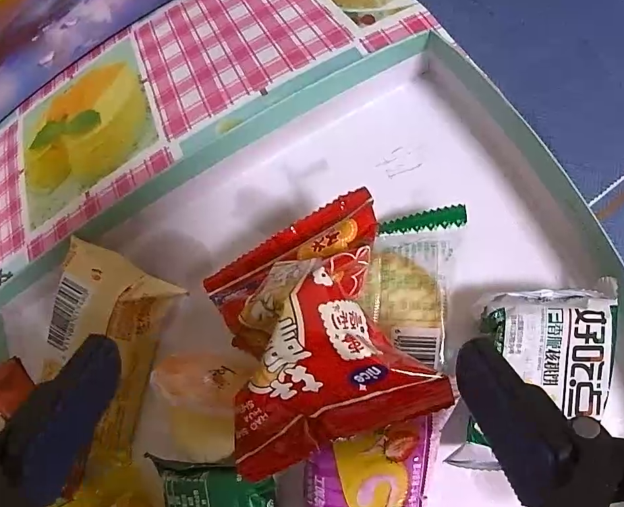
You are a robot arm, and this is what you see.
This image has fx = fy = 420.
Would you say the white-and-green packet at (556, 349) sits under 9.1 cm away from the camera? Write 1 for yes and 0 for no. 0
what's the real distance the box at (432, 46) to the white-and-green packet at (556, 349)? 14.7 cm.
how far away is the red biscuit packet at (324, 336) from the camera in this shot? 11.1 cm.
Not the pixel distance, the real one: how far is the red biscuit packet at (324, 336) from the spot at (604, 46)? 24.0 cm.
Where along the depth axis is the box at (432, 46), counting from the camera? 17.8 cm.
